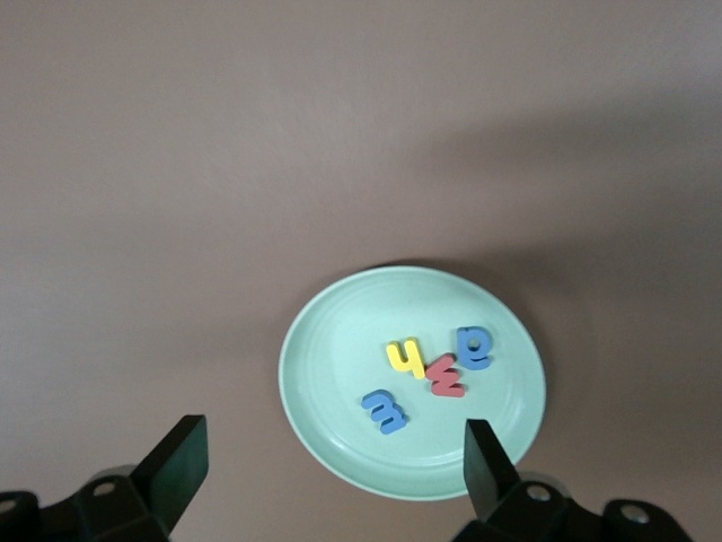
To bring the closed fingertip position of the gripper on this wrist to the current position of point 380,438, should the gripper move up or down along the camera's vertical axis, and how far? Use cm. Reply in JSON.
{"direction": "down", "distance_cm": 7.5}

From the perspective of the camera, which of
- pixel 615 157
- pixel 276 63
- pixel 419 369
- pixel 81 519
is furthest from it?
pixel 419 369

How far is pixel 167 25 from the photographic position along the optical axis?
0.307 metres

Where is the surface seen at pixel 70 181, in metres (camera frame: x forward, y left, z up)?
(0.356, 0.242, 0.078)

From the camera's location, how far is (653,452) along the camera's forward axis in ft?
1.100

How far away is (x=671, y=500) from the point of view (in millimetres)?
345

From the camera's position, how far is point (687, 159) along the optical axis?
0.274m

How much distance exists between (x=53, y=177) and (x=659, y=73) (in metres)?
0.448

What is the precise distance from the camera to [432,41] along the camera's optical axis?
280 mm

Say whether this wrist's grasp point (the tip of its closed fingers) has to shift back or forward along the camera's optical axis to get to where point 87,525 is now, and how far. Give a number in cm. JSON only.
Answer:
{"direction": "back", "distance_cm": 7.3}

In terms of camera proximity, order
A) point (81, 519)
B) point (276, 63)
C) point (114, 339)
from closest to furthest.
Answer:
point (81, 519) < point (276, 63) < point (114, 339)

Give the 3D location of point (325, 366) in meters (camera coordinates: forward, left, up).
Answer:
(0.357, 0.032, -0.074)

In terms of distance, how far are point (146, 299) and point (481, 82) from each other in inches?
12.47

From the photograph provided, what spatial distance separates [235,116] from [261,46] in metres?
0.051

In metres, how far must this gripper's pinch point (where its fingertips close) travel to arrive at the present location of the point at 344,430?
0.217

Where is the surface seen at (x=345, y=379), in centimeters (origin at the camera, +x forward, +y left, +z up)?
(36.0, 1.5, -8.5)

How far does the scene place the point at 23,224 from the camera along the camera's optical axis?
376mm

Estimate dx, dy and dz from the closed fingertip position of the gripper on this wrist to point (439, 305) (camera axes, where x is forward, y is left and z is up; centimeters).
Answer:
(16.0, -6.6, 4.0)

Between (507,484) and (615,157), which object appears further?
(615,157)

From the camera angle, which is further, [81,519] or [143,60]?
[143,60]

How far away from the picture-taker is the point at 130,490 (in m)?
0.104

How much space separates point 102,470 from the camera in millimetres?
447

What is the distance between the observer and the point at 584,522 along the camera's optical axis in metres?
0.101

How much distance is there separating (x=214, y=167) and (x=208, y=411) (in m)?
0.220

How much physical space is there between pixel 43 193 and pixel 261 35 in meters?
0.230

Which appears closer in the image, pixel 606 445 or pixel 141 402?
pixel 606 445

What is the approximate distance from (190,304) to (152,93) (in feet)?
0.548
